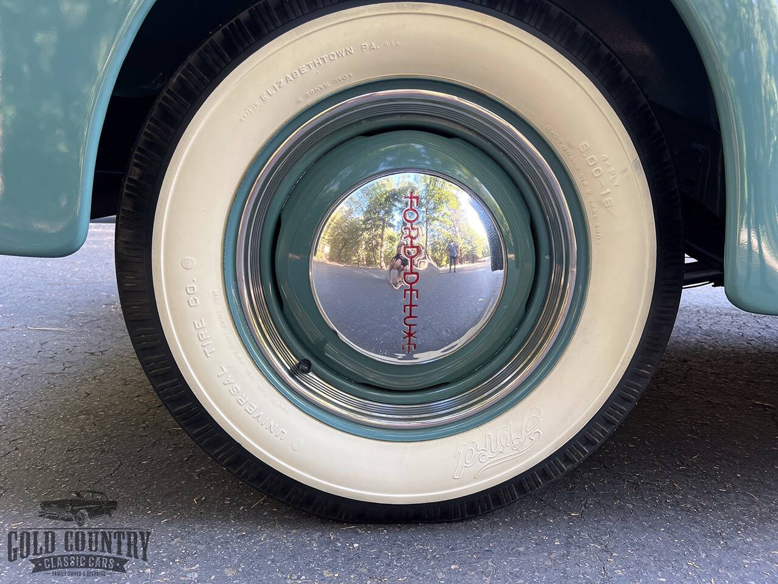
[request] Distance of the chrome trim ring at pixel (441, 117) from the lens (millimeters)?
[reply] Estimated at 1085 mm.
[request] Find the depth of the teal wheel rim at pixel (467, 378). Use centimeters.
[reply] Approximately 113.7 cm.
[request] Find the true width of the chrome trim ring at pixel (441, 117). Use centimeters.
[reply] Somewhere near 42.4 cm.
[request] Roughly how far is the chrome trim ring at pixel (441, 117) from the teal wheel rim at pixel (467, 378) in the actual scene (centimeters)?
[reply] About 33.5 cm.
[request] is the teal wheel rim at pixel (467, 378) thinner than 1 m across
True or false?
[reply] true
